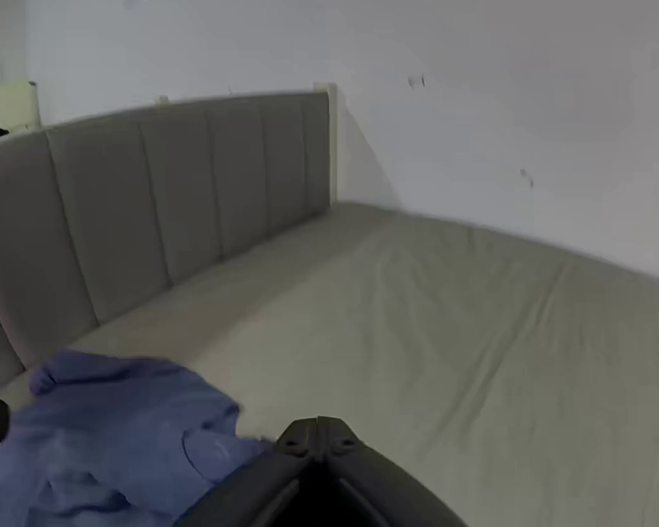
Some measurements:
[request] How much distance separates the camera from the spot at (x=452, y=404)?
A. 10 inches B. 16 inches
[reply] B. 16 inches
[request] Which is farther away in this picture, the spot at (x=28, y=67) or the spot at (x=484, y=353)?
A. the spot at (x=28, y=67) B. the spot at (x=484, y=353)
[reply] A. the spot at (x=28, y=67)
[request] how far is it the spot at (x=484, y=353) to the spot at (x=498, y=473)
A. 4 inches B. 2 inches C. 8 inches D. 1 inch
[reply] C. 8 inches
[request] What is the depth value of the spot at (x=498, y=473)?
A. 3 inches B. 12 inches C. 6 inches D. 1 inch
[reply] B. 12 inches
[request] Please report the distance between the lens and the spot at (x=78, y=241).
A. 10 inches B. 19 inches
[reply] B. 19 inches
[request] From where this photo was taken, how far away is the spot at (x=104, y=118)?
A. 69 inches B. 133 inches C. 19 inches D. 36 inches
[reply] C. 19 inches
